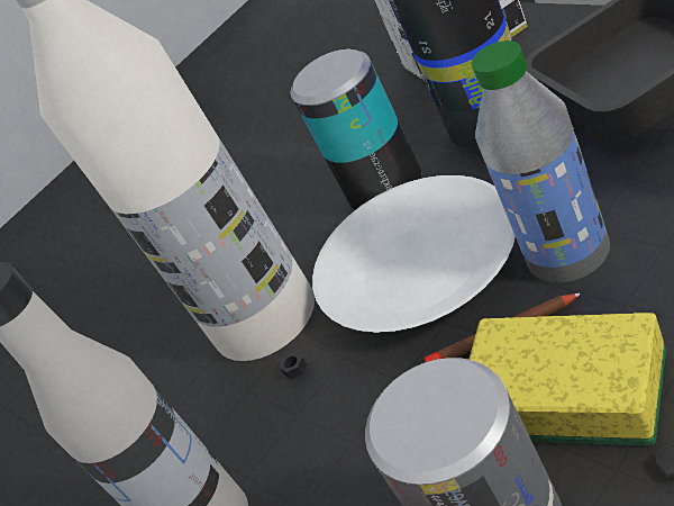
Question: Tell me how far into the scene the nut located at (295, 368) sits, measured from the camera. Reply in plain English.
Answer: I'd say 0.677 m.

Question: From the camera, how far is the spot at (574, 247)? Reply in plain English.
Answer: About 0.621 m.

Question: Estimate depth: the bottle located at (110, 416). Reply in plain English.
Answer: The depth is 0.514 m.

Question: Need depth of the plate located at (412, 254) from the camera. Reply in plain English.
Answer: It's roughly 0.719 m from the lens.

